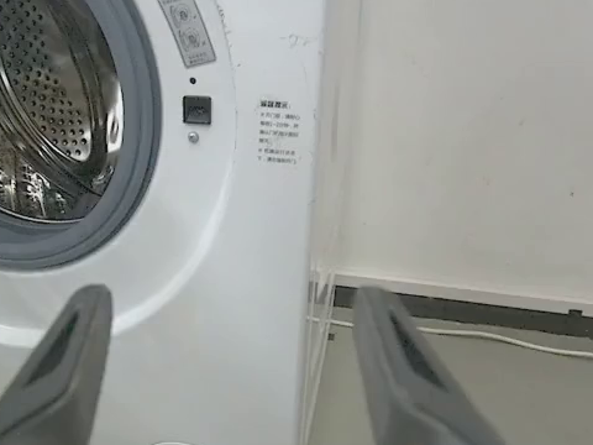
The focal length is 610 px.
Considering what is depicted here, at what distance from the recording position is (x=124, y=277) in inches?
21.31

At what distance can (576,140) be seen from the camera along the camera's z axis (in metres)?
0.951

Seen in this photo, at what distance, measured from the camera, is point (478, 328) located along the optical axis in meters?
1.080

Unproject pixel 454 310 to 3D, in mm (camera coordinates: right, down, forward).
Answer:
(269, 153, 1086)

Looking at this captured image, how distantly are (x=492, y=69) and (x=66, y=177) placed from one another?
654 millimetres

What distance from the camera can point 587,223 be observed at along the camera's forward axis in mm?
996

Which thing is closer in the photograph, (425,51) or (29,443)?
(29,443)

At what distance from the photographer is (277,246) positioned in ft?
1.599

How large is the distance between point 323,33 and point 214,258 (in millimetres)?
193

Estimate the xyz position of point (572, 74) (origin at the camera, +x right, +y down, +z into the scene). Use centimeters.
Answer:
(38.2, -20.5, 91.8)

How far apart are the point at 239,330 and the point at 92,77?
0.484 metres

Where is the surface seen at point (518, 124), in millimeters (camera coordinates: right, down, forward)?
(322, -143, 954)

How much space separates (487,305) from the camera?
107.4cm

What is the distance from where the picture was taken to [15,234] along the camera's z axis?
0.575 m

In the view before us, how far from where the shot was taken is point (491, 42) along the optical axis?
0.914 meters

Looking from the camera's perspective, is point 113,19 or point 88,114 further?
point 88,114

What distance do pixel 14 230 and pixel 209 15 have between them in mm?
303

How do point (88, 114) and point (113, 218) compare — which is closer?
point (113, 218)

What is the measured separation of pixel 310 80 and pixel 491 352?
73.6 cm

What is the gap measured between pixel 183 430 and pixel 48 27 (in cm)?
59.0

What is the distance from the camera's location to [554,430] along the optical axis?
867 mm

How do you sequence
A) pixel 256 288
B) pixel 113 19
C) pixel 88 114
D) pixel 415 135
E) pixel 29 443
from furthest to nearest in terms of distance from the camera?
1. pixel 415 135
2. pixel 88 114
3. pixel 256 288
4. pixel 113 19
5. pixel 29 443

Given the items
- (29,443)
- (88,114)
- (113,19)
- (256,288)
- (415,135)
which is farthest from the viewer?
(415,135)
